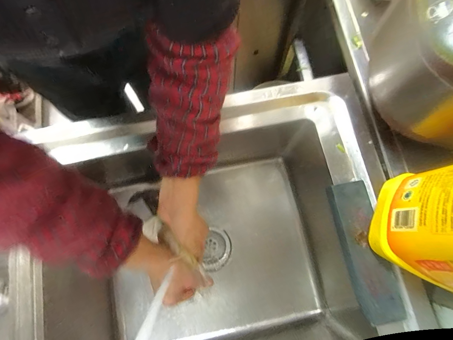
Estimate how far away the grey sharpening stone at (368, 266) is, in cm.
36.7
